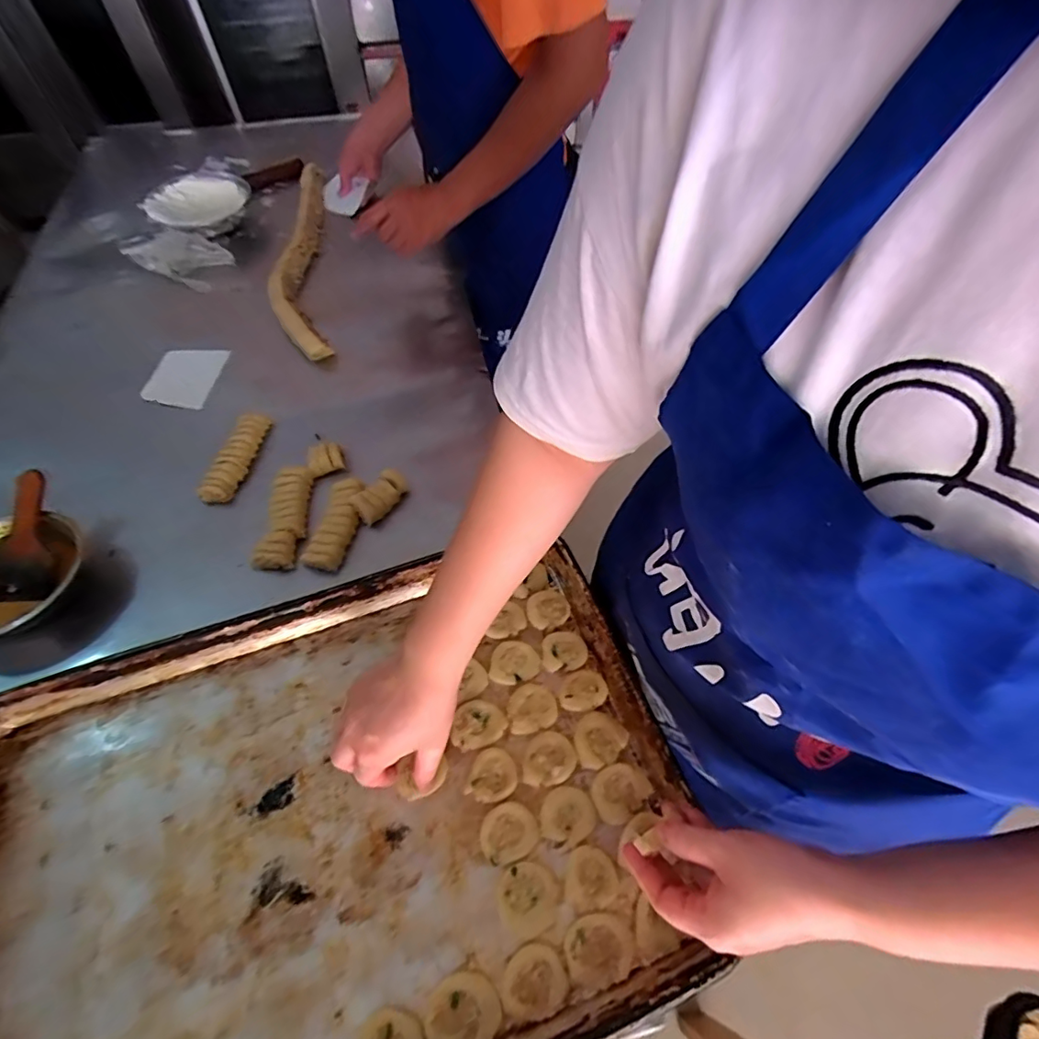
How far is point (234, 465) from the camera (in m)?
0.714
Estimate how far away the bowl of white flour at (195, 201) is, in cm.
103.1
